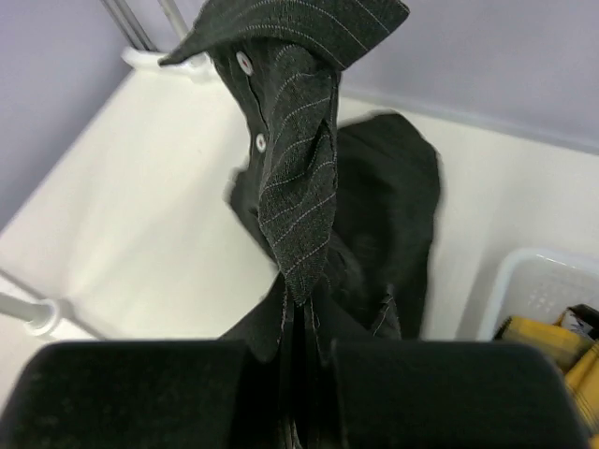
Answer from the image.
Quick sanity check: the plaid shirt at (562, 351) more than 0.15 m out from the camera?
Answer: Yep.
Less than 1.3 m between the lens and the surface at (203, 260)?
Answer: Yep.
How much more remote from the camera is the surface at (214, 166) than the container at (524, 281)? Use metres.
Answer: 0.227
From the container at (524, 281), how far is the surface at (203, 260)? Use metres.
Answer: 0.418
